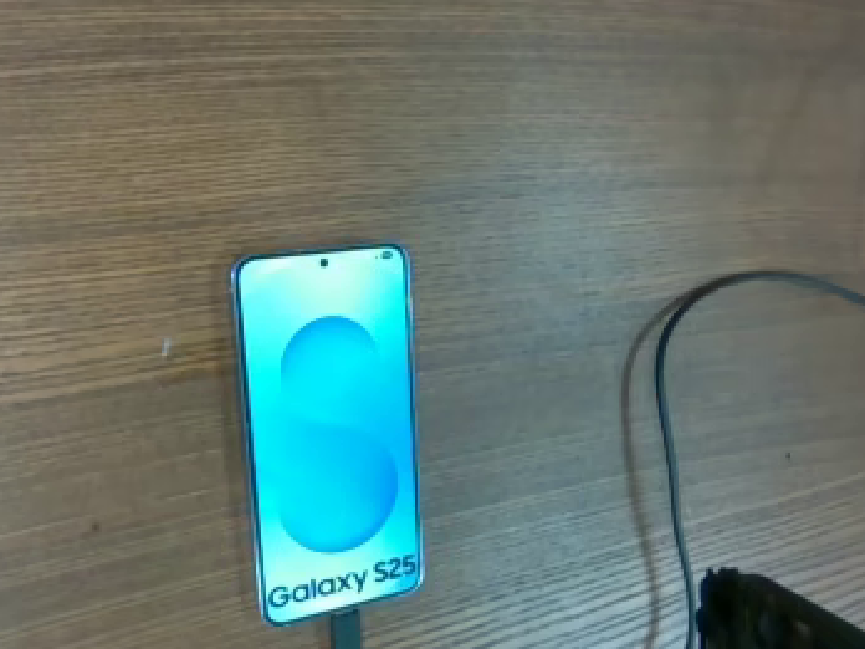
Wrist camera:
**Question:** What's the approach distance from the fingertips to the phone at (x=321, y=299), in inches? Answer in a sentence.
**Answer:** Counting only the direction the gripper points, the phone at (x=321, y=299) is ahead of the jaw tips by 8.2 in.

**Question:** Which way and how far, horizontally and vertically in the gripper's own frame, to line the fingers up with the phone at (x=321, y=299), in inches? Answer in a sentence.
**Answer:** The alignment correction needed for the phone at (x=321, y=299) in the gripper frame is 0.3 in left and 2.1 in down.

